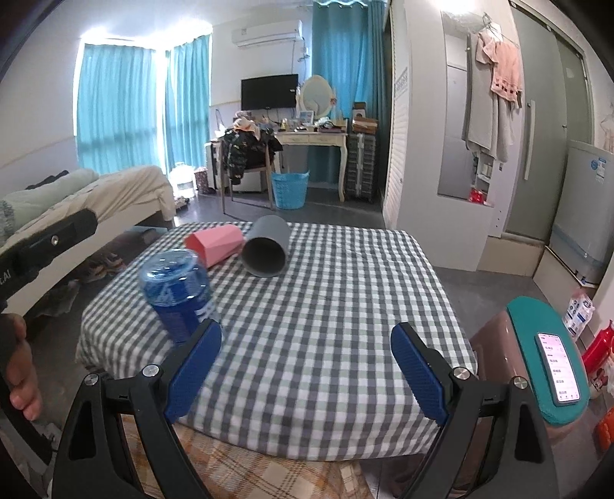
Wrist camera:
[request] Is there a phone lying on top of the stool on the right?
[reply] Yes, a phone with its screen lit is lying on the stool's green top.
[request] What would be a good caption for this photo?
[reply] A gripper faces a few small objects on a checked tablecloth in a bedroom.
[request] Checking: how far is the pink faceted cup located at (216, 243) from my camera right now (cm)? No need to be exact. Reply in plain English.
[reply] That's 36 centimeters.
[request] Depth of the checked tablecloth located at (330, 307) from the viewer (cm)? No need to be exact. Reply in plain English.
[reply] 31 centimeters from the camera.
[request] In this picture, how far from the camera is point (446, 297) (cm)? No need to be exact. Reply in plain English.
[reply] Point (446, 297) sits about 32 centimeters away.
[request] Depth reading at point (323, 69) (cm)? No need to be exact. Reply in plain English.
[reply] About 205 centimeters from the camera.
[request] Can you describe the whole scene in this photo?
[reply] A gripper reaches toward a table with a checked cloth, which holds a blue can-shaped container and two cup-like objects, one pink and one grey. Behind it is a lived-in room with a bed on the left, a desk with a mirror and a dark screen above it, and bright blue-green curtains. Clothes hang on the right, near a stool with a phone on it.
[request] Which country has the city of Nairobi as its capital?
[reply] Nairobi is the capital of Kenya.
